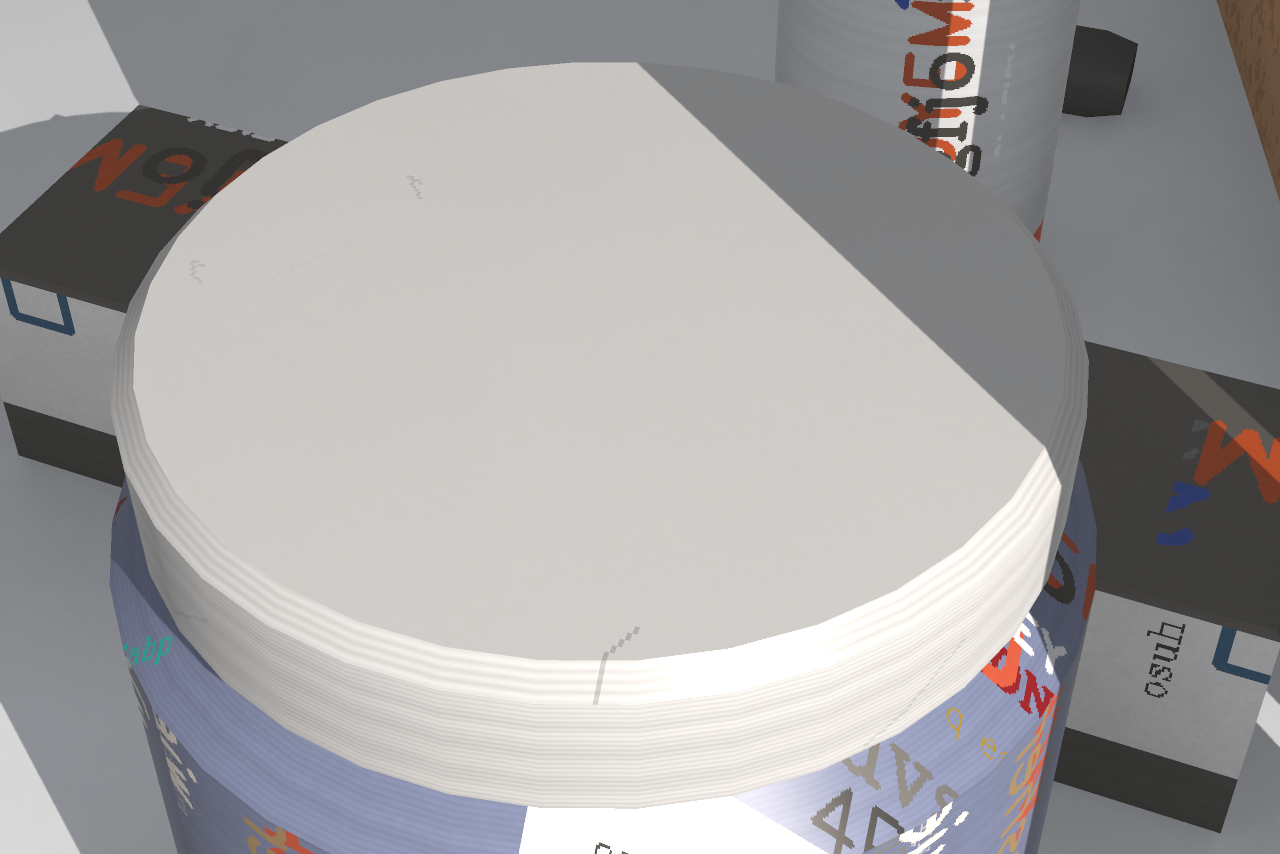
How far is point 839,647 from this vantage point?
0.434 feet

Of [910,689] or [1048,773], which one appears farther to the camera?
[1048,773]

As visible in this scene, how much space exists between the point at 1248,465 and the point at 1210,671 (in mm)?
29

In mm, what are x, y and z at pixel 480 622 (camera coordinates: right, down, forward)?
(-10, 13, 132)

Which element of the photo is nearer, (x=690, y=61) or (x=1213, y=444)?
(x=1213, y=444)

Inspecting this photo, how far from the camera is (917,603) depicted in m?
0.135

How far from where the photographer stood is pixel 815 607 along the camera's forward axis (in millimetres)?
133

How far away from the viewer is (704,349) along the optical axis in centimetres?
15.3

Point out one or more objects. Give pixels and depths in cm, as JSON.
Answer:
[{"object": "jar", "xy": [603, 484], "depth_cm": 14.2}]

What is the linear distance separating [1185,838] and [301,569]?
6.15 inches

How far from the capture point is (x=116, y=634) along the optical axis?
0.921 ft

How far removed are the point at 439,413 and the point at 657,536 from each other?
0.020m

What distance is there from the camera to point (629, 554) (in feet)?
0.449

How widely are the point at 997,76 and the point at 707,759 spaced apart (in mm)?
180

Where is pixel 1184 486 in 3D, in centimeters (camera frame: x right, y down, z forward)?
(6.7, 0.7, 24.8)

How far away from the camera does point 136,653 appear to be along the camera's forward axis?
156 millimetres

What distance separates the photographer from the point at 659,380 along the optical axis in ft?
0.492

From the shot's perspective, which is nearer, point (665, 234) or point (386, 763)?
point (386, 763)
